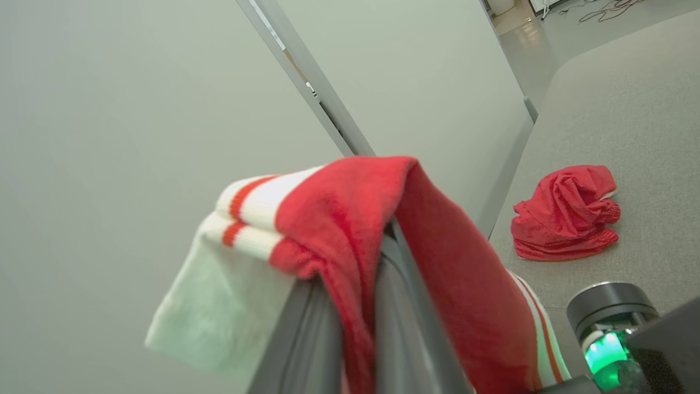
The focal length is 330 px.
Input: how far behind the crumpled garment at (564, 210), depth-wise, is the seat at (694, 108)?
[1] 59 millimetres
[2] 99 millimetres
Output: 2
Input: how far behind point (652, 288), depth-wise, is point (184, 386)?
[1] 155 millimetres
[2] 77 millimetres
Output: 2
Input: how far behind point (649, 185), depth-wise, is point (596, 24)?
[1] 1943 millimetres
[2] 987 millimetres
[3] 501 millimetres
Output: 1
